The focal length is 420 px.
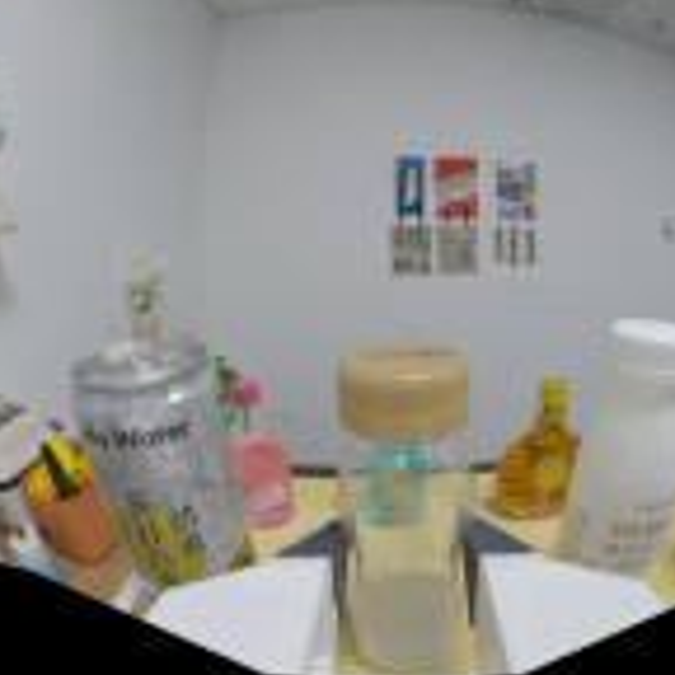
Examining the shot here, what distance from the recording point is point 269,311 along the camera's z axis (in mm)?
2013

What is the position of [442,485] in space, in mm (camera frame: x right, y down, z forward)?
(25, 37, 94)

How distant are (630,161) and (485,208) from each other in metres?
0.92

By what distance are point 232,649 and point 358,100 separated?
81.30 inches

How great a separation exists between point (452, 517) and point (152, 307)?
1.39 metres

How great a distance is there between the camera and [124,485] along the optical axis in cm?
11.1

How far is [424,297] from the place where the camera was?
1910 millimetres

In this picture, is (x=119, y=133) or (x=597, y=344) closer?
(x=119, y=133)

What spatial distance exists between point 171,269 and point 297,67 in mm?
1165

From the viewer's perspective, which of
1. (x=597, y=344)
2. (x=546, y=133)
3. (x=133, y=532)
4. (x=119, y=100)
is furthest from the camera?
(x=597, y=344)

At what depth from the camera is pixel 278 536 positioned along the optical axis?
0.792ft

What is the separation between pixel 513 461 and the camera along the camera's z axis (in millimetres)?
229

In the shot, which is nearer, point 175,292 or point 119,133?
point 119,133

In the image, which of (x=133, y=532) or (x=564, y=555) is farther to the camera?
(x=564, y=555)

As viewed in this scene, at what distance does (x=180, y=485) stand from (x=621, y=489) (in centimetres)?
14.9

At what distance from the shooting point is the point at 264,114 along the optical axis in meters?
1.80

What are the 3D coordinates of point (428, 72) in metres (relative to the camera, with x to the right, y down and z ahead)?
(0.406, -1.298, 1.665)

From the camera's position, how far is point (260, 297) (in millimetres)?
2001

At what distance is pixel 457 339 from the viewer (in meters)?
1.94

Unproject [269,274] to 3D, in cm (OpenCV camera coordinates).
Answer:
(-33.7, -30.5, 197.0)

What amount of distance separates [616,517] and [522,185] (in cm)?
196.6

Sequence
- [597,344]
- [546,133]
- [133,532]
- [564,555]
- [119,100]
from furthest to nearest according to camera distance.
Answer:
[597,344]
[546,133]
[119,100]
[564,555]
[133,532]

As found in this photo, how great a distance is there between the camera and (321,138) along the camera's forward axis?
180.0 centimetres
